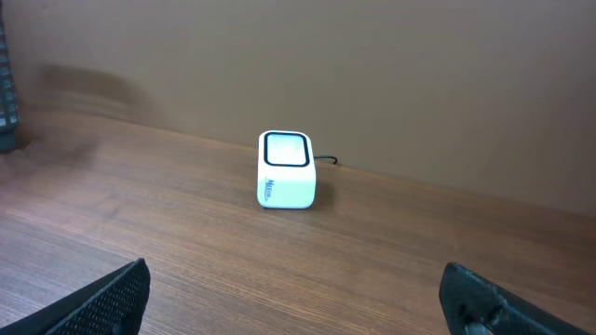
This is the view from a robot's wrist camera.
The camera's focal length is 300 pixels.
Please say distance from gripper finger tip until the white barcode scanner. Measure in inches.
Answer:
14 inches
